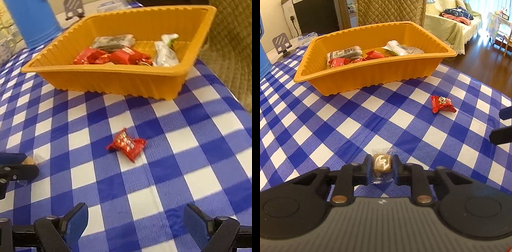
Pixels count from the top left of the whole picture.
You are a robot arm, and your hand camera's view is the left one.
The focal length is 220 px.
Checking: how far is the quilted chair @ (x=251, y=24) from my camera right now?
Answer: 61.7 cm
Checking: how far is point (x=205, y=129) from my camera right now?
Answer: 22.9 cm
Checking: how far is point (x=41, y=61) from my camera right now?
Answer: 35.6 cm
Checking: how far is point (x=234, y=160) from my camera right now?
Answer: 19.4 cm
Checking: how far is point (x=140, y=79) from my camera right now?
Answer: 25.5 cm
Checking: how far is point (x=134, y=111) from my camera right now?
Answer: 27.8 cm
